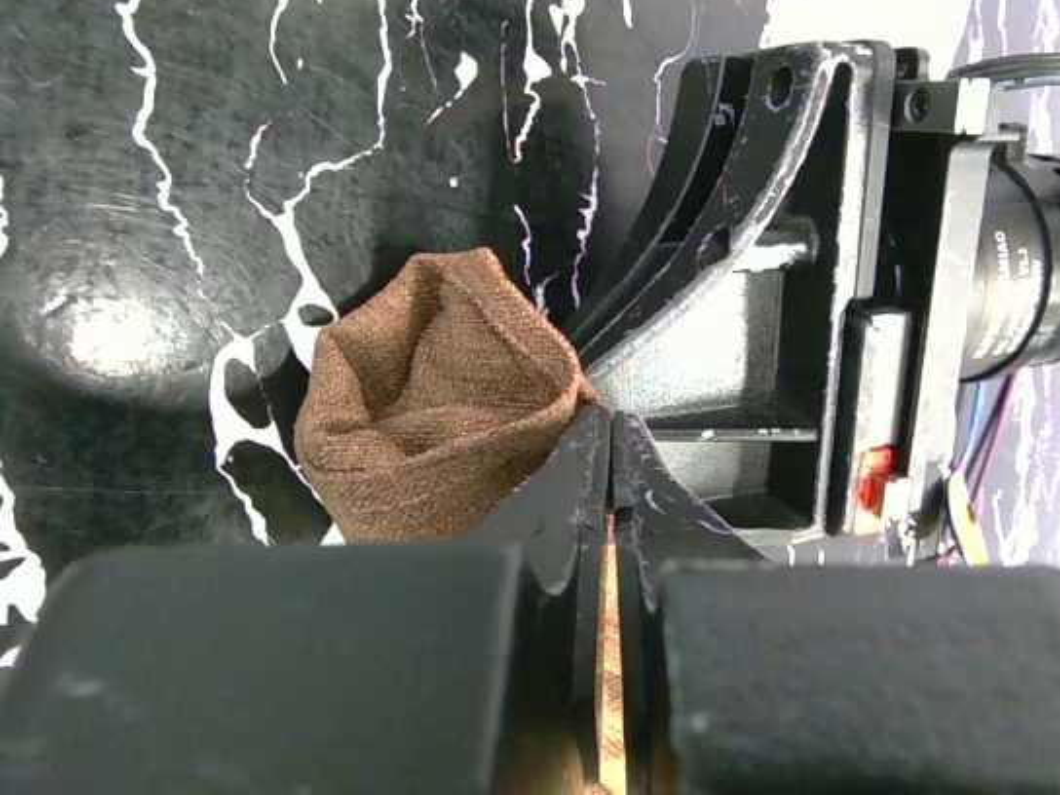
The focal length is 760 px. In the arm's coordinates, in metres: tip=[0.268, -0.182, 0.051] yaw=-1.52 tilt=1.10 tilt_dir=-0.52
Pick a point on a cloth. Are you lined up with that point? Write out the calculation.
Cloth: at (443, 390)
Going straight down, the gripper lands at: (480, 411)
Error right in the image: about -0.023 m
Error up in the image: about 0.008 m
Image right, in the arm's axes = (cos(yaw), sin(yaw)) = (cos(-1.52), sin(-1.52)) = (0.051, -0.999)
Image up, in the arm's axes = (-sin(yaw), cos(yaw)) = (0.999, 0.051)
Move = error right * image right + error up * image up = -0.023 * (0.051, -0.999) + 0.008 * (0.999, 0.051) = (0.007, 0.023) m
Target = tip + move = (0.268, -0.182) + (0.007, 0.023) = (0.275, -0.159) m
Distance to move = sqrt(0.007^2 + 0.023^2) = 0.024 m
Lined up (within 0.02 m)? 0.024 >= 0.02, so no
